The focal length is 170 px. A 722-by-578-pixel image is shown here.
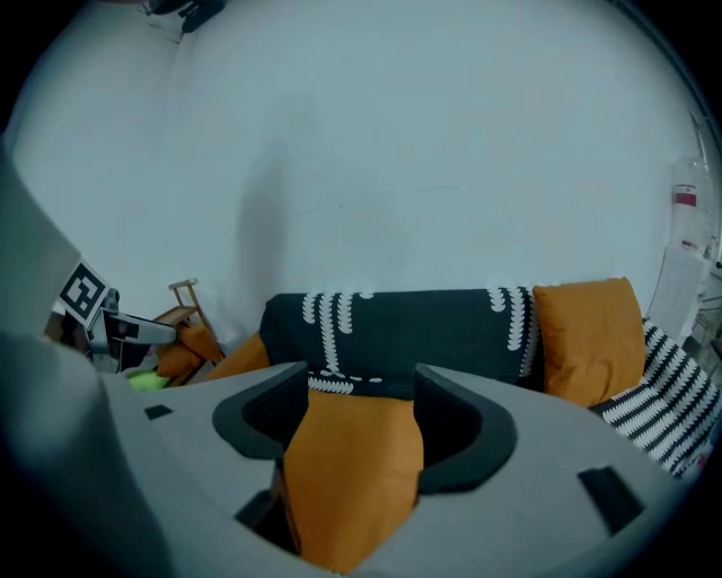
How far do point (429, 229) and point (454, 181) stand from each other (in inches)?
5.74

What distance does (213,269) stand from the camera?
0.699m

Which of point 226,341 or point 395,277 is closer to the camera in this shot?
point 395,277

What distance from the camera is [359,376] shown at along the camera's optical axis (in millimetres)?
545

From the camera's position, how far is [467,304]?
1.433 ft

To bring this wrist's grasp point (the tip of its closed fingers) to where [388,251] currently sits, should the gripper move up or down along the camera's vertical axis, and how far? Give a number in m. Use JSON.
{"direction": "up", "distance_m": 0.153}

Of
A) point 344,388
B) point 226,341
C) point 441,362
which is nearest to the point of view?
point 441,362

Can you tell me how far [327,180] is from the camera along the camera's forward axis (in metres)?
0.447

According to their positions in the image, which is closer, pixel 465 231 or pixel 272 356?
pixel 465 231

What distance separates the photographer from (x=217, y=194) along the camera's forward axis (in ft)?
1.772

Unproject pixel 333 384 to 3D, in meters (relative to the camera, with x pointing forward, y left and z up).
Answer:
(0.542, 0.103, -0.341)

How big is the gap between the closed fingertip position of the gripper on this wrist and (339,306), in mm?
429

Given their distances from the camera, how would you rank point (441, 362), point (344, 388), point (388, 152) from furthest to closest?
1. point (344, 388)
2. point (441, 362)
3. point (388, 152)

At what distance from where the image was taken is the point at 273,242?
1.845 feet

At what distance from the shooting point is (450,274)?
1.518 ft

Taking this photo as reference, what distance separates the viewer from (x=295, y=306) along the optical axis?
574 mm

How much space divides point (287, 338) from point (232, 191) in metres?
0.607

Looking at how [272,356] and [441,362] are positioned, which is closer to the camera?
[441,362]

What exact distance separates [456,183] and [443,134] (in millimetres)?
135

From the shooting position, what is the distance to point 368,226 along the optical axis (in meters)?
0.471

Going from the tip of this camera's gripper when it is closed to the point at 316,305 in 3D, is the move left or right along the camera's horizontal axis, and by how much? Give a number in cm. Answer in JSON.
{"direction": "left", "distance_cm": 14.7}

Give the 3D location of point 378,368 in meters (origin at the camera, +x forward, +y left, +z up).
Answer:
(0.515, -0.049, -0.264)

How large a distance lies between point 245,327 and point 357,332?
2.225 ft

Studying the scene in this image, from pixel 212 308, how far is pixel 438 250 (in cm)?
115.4

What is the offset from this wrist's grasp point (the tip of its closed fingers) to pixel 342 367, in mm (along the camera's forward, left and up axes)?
(446, 64, -227)

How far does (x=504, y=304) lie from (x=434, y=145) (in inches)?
18.49

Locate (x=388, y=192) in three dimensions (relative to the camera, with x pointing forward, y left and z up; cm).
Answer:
(42.5, -6.8, 25.1)
